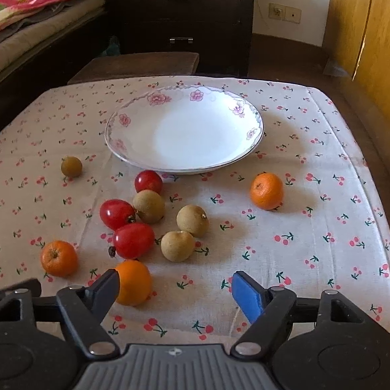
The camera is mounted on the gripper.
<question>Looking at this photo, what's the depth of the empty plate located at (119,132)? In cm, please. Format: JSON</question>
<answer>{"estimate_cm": 29.0}</answer>
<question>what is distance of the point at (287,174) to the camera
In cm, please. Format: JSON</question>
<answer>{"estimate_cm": 27.2}</answer>
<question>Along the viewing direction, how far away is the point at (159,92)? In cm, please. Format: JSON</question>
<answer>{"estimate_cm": 34.3}</answer>
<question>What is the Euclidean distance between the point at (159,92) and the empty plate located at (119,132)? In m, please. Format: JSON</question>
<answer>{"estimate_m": 0.100}</answer>
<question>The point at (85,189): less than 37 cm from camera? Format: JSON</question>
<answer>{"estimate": true}</answer>
